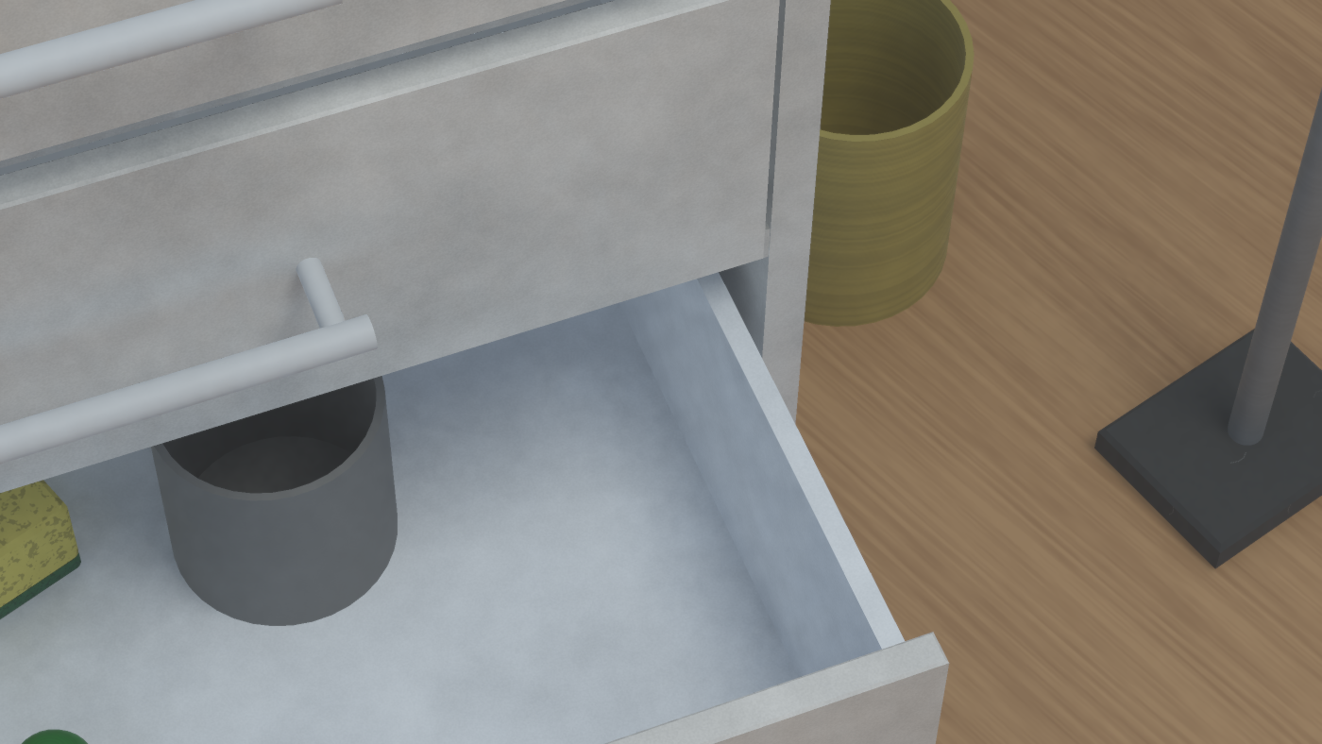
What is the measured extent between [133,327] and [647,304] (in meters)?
0.277

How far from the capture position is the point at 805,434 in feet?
4.003

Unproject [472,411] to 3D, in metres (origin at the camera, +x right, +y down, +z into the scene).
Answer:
(-0.071, 0.015, 1.202)

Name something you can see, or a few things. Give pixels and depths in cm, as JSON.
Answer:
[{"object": "mug", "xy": [287, 532], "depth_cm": 109.8}]

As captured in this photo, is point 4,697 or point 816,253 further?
point 816,253

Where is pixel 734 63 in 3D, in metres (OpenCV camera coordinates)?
(0.022, -0.093, 0.967)

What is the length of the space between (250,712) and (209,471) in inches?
3.99

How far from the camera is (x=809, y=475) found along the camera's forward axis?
3.474 ft

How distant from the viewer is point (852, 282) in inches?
48.31

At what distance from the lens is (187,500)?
1.096 meters

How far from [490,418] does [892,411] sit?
15.5cm

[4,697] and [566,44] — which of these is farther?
[4,697]

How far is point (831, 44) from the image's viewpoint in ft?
4.078

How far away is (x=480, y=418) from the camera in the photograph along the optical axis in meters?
1.200

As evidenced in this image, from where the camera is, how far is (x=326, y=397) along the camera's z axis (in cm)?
116.3

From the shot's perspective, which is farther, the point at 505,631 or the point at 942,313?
the point at 942,313

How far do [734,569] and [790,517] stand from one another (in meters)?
0.087

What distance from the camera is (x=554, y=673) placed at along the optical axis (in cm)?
113.7
